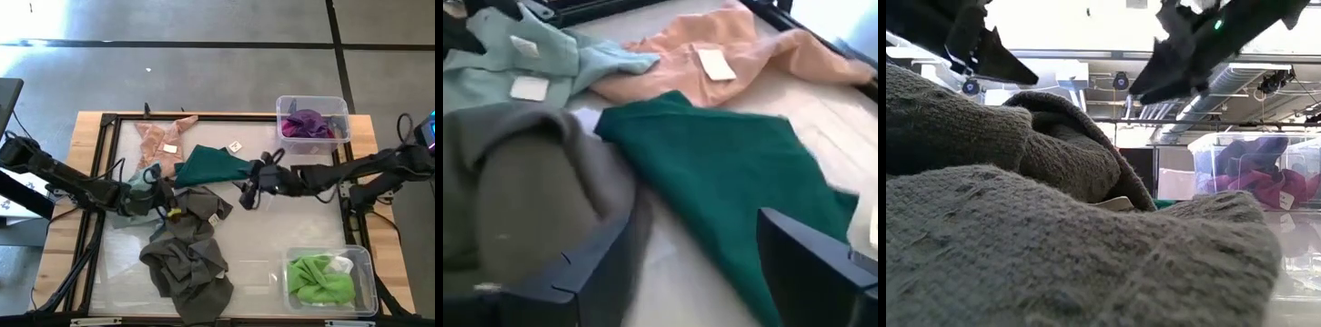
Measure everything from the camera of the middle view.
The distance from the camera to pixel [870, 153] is thirty-four centimetres.
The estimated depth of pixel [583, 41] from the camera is forty-three centimetres.
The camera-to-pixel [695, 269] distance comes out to twenty-seven centimetres.
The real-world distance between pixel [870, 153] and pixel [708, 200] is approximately nineteen centimetres.
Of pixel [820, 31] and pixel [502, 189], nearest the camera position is pixel [502, 189].
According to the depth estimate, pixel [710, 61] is forty centimetres from the camera.
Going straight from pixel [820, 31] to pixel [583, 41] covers thirty-three centimetres.
